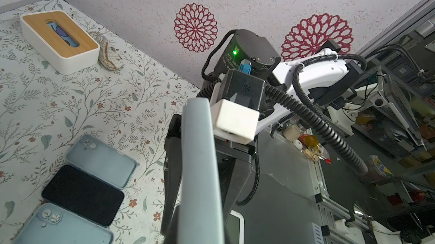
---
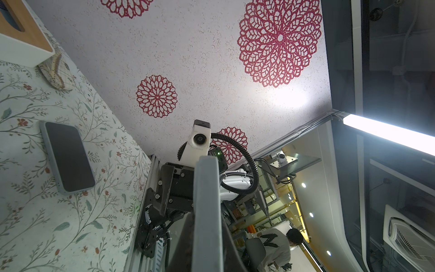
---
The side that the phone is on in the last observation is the left.
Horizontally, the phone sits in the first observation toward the left.
